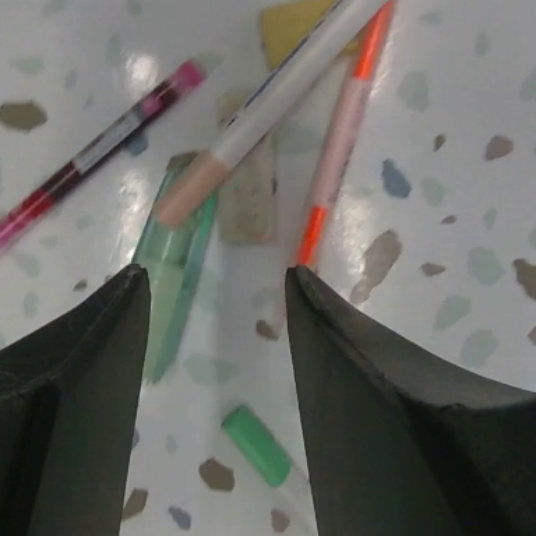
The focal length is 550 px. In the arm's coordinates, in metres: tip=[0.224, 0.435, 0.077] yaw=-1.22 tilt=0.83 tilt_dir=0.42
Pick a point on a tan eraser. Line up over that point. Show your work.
Tan eraser: at (247, 194)
Where the gripper would land: (229, 248)
Error right in the picture ≈ 0.008 m
Error up in the picture ≈ 0.021 m
Picture right, in the arm's axes = (cos(yaw), sin(yaw)) = (cos(-1.22), sin(-1.22)) = (0.344, -0.939)
Picture up, in the arm's axes = (-sin(yaw), cos(yaw)) = (0.939, 0.344)
Move = error right × picture right + error up × picture up = 0.008 × (0.344, -0.939) + 0.021 × (0.939, 0.344) = (0.022, 0.000) m
New position = tip + move = (0.224, 0.435) + (0.022, 0.000) = (0.246, 0.435) m
Distance to move = √(0.022² + 0.000²) = 0.022 m
Lined up already (within 0.02 m)? 0.022 ≥ 0.02, so no
